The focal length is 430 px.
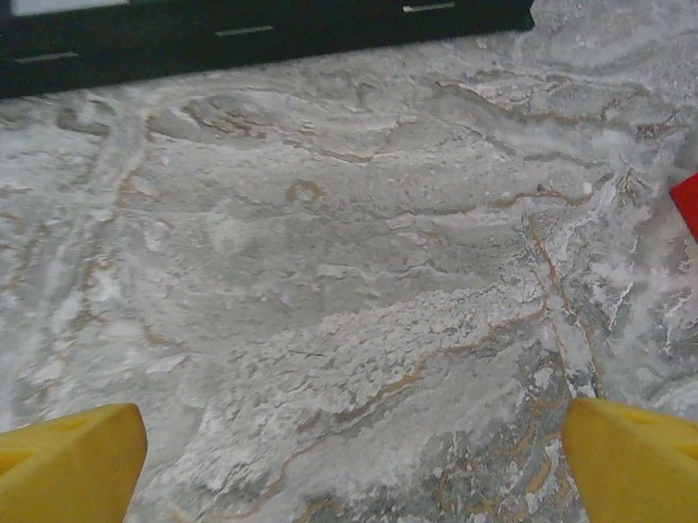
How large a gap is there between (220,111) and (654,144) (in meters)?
0.20

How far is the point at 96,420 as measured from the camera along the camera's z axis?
8.1 centimetres

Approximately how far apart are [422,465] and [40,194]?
0.19m

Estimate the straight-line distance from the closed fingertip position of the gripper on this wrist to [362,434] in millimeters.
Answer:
66

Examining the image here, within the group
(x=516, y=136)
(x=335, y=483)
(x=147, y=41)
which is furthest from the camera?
(x=516, y=136)

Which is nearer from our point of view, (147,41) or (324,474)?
(324,474)

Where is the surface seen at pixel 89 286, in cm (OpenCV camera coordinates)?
(-10.2, 0.9, 16.6)

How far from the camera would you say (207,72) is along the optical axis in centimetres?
19.6

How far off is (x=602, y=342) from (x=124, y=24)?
22.2 cm

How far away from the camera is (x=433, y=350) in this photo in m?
0.16

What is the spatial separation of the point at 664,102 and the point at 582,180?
0.204 ft

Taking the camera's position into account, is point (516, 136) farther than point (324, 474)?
Yes

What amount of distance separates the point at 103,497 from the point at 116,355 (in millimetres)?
89

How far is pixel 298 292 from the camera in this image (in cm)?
16.8

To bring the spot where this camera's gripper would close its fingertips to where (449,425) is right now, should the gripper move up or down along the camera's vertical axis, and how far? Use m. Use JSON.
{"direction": "down", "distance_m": 0.025}

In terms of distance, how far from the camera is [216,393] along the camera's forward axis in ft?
0.51

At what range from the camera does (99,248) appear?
0.559 ft

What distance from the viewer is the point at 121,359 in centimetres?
15.9

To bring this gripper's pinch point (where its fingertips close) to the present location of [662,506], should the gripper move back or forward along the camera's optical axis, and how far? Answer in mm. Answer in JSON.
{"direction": "back", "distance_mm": 27}

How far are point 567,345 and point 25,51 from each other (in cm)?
24.0

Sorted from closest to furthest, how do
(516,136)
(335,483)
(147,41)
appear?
(335,483)
(147,41)
(516,136)

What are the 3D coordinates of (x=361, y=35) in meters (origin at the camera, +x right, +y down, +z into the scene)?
(0.005, -0.102, 0.191)

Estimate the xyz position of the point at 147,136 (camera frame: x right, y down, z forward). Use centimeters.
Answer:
(-8.9, -5.5, 18.6)

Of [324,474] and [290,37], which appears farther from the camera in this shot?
[290,37]

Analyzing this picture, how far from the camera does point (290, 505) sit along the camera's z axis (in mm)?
146

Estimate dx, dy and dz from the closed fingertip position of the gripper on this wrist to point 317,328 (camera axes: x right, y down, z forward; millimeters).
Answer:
(-14, -10, 71)

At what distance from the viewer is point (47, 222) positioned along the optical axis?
17.3cm
